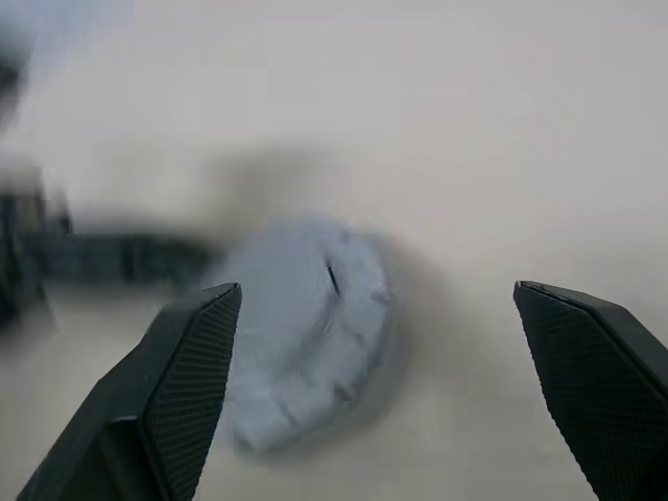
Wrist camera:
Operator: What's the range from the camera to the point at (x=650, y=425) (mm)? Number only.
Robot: 60
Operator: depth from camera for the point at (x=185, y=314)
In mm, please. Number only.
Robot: 75
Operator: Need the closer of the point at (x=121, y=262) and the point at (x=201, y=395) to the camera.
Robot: point at (x=201, y=395)
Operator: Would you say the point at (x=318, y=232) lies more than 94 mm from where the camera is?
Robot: yes
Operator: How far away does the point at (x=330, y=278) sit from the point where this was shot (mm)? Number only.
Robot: 154
